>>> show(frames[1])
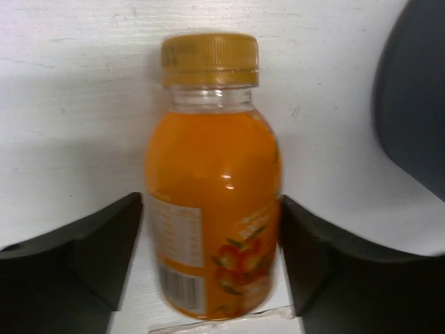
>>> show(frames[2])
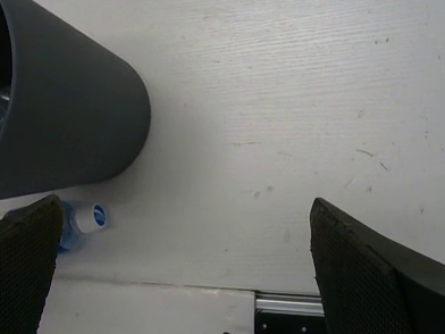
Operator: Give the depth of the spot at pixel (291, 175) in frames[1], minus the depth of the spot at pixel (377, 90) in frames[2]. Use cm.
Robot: -26.7 centimetres.
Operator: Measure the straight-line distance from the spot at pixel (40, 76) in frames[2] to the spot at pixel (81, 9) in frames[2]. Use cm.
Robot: About 28.4 centimetres.
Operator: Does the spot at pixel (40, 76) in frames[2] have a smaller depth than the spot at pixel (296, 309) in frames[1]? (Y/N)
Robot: N.
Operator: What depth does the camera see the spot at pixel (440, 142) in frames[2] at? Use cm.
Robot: About 43.2 centimetres.
